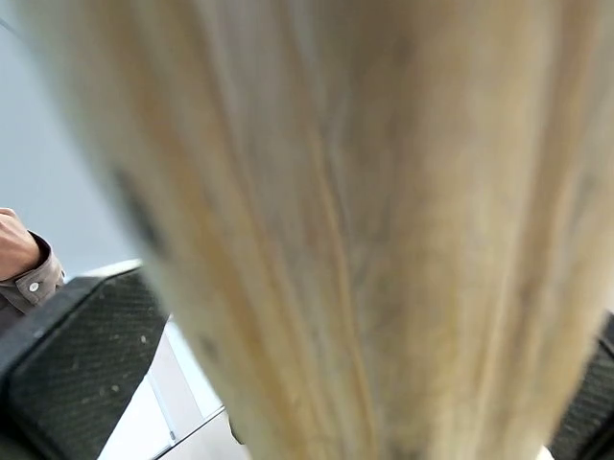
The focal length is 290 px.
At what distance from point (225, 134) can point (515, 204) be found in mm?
47

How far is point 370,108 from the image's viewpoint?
43 mm

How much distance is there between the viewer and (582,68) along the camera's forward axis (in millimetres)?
44

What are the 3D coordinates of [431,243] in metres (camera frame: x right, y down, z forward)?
(0.018, 0.000, 0.046)

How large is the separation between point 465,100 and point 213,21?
0.039 metres

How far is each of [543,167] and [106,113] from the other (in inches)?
2.91

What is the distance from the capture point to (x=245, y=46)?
4.4cm

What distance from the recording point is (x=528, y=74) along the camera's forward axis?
0.043 metres

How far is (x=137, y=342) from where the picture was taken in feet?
0.219

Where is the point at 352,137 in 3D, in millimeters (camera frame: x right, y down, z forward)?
(5, -16, 44)

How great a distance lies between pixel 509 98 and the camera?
0.043 metres

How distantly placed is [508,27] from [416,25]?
0.014 metres

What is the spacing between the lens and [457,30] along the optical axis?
4.1cm

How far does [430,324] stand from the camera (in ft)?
0.162

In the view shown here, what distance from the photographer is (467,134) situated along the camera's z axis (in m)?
0.044

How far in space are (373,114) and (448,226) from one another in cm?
2.1

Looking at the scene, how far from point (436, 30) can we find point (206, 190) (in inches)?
1.62

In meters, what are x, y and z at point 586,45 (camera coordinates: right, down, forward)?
(0.041, -0.031, 0.043)
